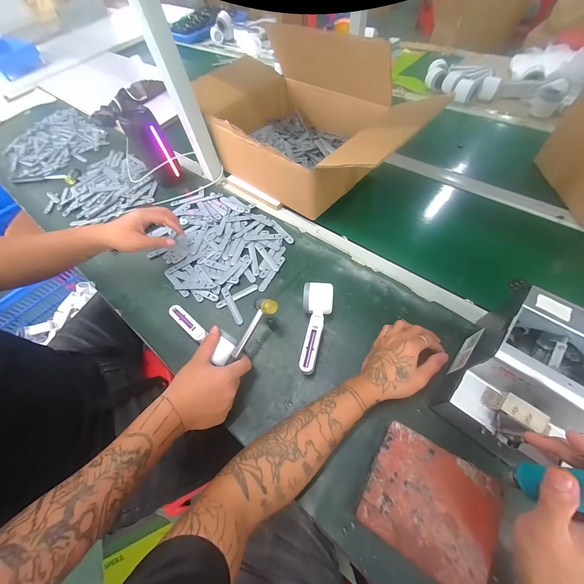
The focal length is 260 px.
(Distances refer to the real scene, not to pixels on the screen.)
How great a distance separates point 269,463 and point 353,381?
0.165 metres

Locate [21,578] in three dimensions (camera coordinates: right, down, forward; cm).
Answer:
(-24.9, 26.3, 23.5)

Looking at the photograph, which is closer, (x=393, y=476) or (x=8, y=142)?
(x=393, y=476)

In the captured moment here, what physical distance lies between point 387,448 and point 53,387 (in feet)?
1.684

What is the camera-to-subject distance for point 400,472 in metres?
0.340

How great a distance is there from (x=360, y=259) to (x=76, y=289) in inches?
52.26

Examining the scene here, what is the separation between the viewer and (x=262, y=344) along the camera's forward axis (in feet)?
1.613

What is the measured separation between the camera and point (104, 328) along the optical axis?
65.7 cm

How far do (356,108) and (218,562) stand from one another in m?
0.816

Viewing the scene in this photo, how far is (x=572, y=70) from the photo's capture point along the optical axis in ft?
2.522

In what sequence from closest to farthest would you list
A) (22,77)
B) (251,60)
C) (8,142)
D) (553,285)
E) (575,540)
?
(575,540) → (553,285) → (251,60) → (8,142) → (22,77)

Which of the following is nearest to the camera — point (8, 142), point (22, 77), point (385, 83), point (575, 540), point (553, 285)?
point (575, 540)

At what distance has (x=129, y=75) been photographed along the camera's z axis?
1399 mm

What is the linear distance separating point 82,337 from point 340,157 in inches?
27.69

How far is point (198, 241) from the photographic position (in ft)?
2.058

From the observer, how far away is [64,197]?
2.558ft

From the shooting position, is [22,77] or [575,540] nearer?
[575,540]

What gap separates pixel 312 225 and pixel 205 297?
0.998ft

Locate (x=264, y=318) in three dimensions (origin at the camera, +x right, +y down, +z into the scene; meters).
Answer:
(-0.055, 0.054, 0.516)

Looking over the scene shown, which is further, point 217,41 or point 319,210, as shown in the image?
point 217,41

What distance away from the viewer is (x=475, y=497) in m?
0.320

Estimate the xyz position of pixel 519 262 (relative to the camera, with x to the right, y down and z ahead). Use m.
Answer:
(0.574, -0.073, 0.645)

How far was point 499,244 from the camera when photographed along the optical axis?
2.177 feet
